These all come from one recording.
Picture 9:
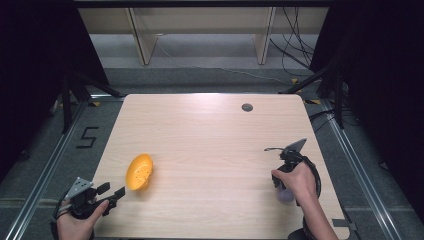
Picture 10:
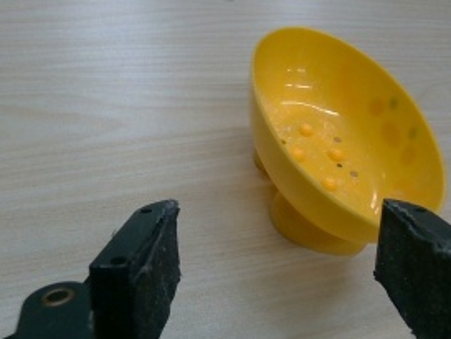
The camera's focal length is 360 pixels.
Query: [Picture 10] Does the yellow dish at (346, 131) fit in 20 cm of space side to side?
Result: yes
